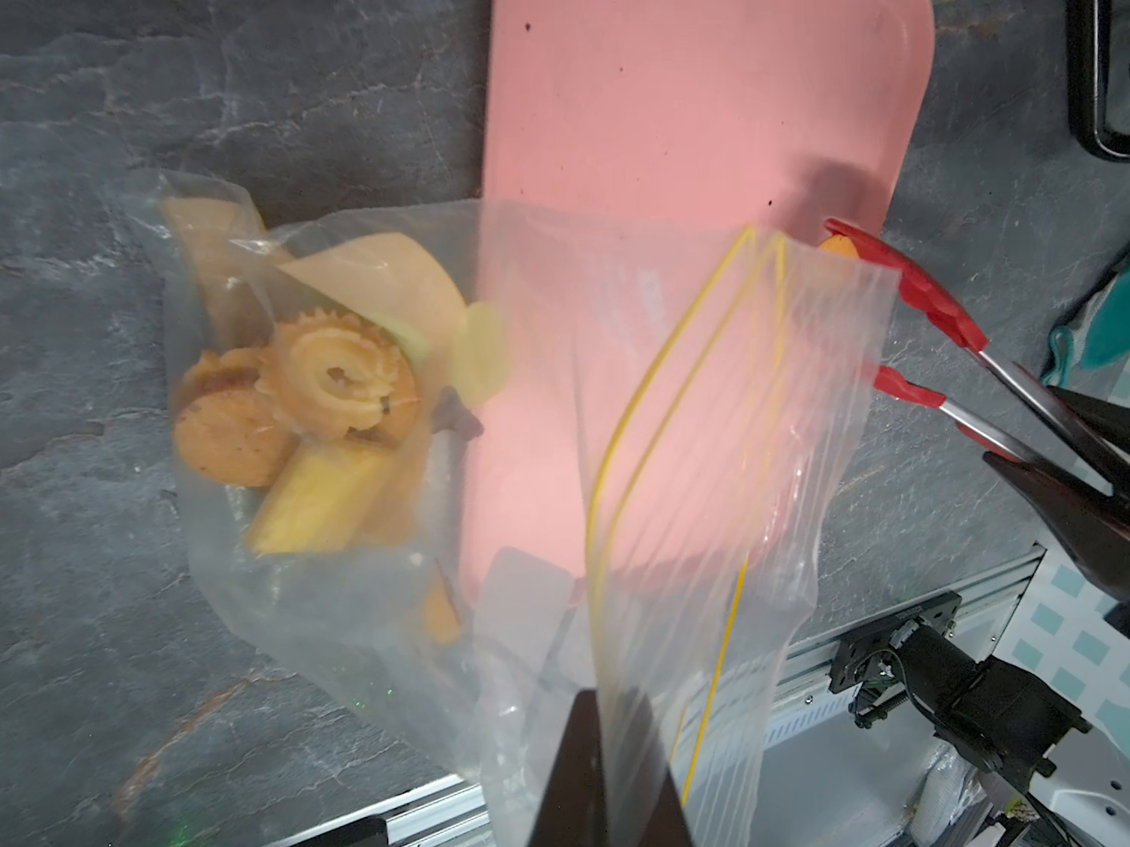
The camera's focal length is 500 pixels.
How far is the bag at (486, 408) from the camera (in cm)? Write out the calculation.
Real size ≈ 28.3 cm
Opposite edges: (441, 764), (513, 203)
Size in pixels = √((513 - 441)² + (764 - 203)²) = 566 px
Depth = focal length × real size / size in pixels = 500 × 28.3 / 566 = 25.0 cm
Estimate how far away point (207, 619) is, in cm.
20.4
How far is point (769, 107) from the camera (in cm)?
22.8
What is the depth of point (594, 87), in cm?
19.2
